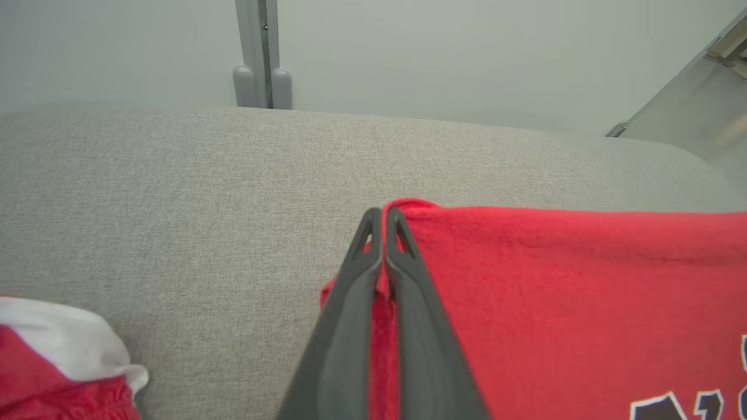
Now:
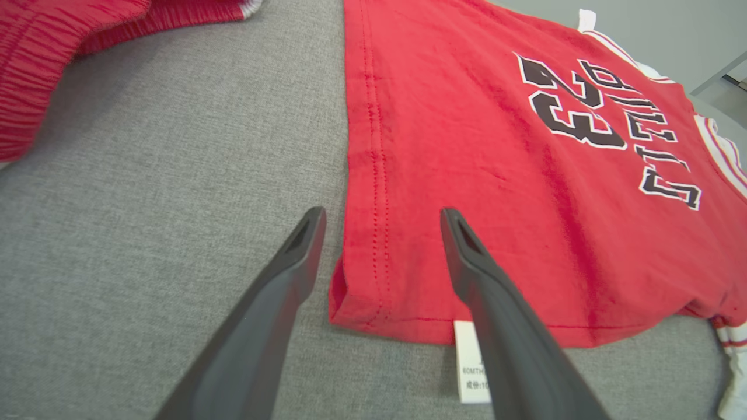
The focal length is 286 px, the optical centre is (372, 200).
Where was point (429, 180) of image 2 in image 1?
out of view
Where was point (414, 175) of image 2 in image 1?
out of view
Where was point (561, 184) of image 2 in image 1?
out of view
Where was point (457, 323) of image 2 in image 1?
out of view
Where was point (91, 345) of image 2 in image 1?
out of view
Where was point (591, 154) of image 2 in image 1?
out of view
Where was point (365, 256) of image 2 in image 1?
out of view
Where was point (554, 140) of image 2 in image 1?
out of view
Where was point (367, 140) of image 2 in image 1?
out of view
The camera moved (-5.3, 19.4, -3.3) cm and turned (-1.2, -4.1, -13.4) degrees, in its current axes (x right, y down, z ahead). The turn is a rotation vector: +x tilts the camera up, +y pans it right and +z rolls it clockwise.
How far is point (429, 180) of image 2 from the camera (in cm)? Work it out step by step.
In image 1: out of view, so can't triangulate
Depth by eye ~ 14.5 cm
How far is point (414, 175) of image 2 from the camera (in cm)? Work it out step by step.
In image 1: out of view, so can't triangulate
Depth by eye ~ 13.5 cm
